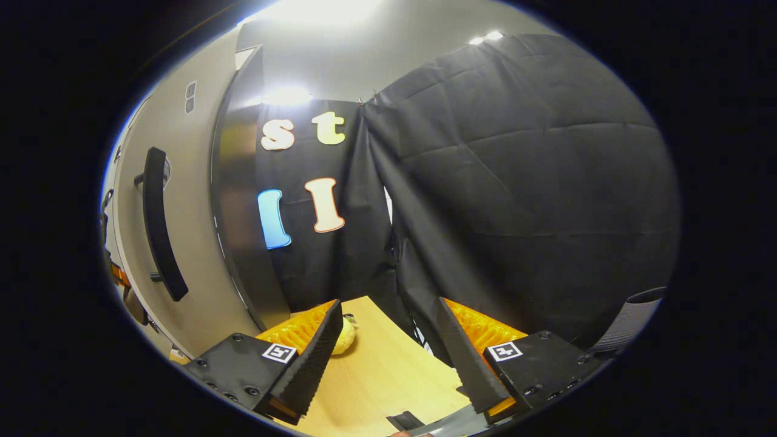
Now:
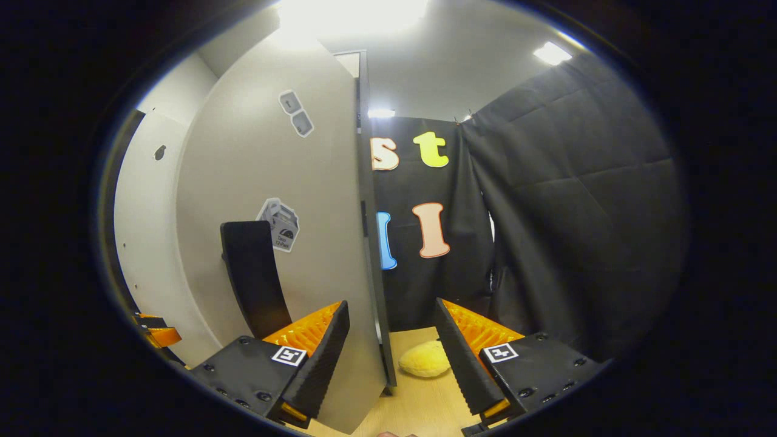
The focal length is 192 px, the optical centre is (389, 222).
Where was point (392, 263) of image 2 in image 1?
[286, 240]
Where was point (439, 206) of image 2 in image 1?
[332, 181]
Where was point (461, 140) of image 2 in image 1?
[361, 118]
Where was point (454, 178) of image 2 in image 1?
[351, 153]
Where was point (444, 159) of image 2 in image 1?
[340, 136]
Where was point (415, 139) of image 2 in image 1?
[313, 119]
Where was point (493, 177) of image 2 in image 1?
[387, 151]
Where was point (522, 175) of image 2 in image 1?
[413, 146]
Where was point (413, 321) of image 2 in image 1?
[318, 298]
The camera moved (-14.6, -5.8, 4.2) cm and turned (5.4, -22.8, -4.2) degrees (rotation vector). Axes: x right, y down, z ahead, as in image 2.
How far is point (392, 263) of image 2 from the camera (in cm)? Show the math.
In image 1: (286, 240)
Lens distortion: too large to triangulate
Depth ~ 84.8 cm
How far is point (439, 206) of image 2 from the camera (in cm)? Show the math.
In image 1: (332, 181)
Lens distortion: too large to triangulate
Depth ~ 97.3 cm
